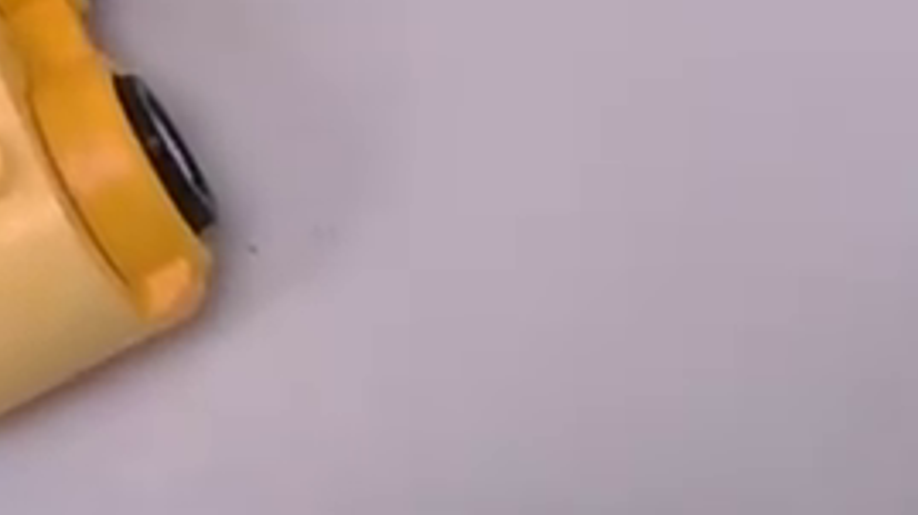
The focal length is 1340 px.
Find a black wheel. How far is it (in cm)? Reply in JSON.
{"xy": [158, 138], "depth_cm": 19.0}
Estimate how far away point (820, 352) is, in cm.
20.6
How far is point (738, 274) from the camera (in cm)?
21.0
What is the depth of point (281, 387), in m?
0.205
